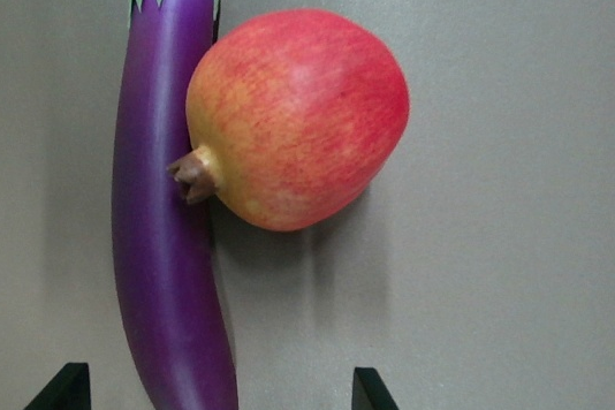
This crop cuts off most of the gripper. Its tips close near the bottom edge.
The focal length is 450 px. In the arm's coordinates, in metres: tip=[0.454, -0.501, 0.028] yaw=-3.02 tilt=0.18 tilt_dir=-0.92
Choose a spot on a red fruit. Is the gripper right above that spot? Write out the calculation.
Red fruit: pixel (298, 104)
Going straight down, the gripper lands at: (227, 381)
Gap right in the image ≈ 0.030 m
Gap up in the image ≈ 0.093 m
Image right, in the arm's axes = (cos(yaw), sin(yaw)) = (cos(-3.02), sin(-3.02)) = (-0.993, -0.121)
Image up, in the arm's axes = (-sin(yaw), cos(yaw)) = (0.121, -0.993)
Move = gap right · image right + gap up · image up = 0.030 · (-0.993, -0.121) + 0.093 · (0.121, -0.993) = (-0.019, -0.096) m
New position = tip + move = (0.454, -0.501) + (-0.019, -0.096) = (0.435, -0.597) m
Length of the move = √((-0.019)² + (-0.096)²) = 0.098 m
Lined up (within 0.02 m)? 0.098 ≥ 0.02, so no
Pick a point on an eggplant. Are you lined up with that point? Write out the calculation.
Eggplant: pixel (162, 265)
Going straight down, the gripper lands at: (227, 381)
Gap right in the image ≈ -0.021 m
Gap up in the image ≈ 0.047 m
Image right, in the arm's axes = (cos(yaw), sin(yaw)) = (cos(-3.02), sin(-3.02)) = (-0.993, -0.121)
Image up, in the arm's axes = (-sin(yaw), cos(yaw)) = (0.121, -0.993)
Move = gap right · image right + gap up · image up = -0.021 · (-0.993, -0.121) + 0.047 · (0.121, -0.993) = (0.027, -0.044) m
New position = tip + move = (0.454, -0.501) + (0.027, -0.044) = (0.481, -0.545) m
Length of the move = √(0.027² + (-0.044)²) = 0.052 m
Lined up (within 0.02 m)? 0.052 ≥ 0.02, so no
